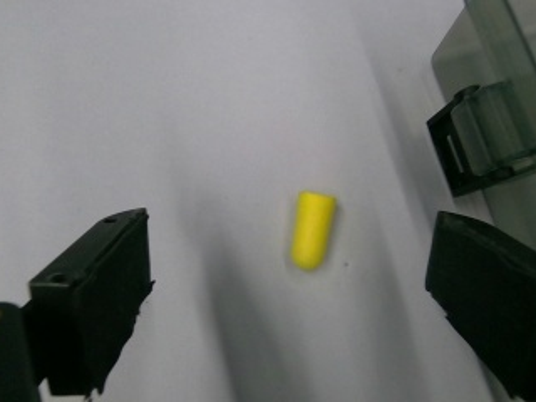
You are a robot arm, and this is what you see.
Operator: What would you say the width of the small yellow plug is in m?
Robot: Maybe 0.013m.
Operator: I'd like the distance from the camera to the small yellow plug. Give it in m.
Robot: The camera is 0.114m from the small yellow plug.
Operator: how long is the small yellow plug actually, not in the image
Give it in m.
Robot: I'd put the small yellow plug at 0.025m.
